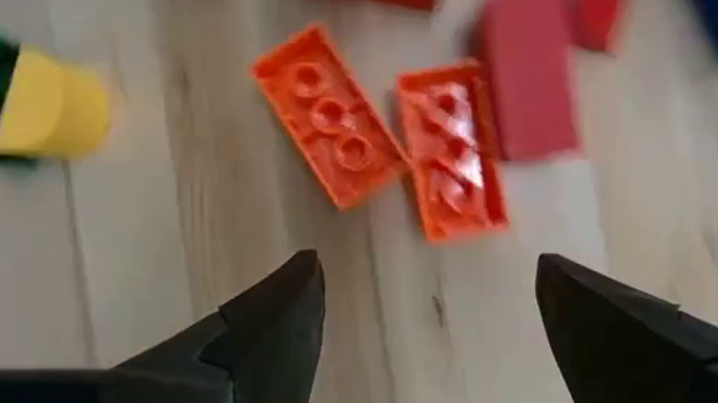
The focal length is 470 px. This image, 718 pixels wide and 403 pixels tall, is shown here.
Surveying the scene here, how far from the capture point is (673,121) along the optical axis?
0.191 metres

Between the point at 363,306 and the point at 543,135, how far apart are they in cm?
10.0

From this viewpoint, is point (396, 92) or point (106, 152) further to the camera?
point (106, 152)

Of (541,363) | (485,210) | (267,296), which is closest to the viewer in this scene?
(267,296)

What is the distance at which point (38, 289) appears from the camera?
0.210 meters

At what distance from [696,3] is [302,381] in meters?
0.215

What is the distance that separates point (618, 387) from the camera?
74mm

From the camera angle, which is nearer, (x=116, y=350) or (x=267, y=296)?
(x=267, y=296)

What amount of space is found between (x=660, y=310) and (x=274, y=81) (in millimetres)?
150

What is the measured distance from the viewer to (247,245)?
0.204m

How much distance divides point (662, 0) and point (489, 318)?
6.10 inches

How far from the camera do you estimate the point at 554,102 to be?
0.166 meters

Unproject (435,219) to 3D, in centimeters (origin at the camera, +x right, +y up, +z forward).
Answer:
(2.9, -0.7, 17.9)

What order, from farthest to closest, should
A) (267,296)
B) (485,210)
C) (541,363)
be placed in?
(541,363) → (485,210) → (267,296)

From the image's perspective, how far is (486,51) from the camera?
0.173m

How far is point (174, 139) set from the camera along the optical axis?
205mm

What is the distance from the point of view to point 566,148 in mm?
165

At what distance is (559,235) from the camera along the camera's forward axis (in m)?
0.195

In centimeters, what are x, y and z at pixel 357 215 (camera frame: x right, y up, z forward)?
(0.0, -0.6, 20.1)

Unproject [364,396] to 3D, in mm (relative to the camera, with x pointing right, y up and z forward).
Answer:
(3, -82, 201)

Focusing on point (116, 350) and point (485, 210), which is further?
point (116, 350)

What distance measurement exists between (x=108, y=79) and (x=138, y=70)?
0.045 ft
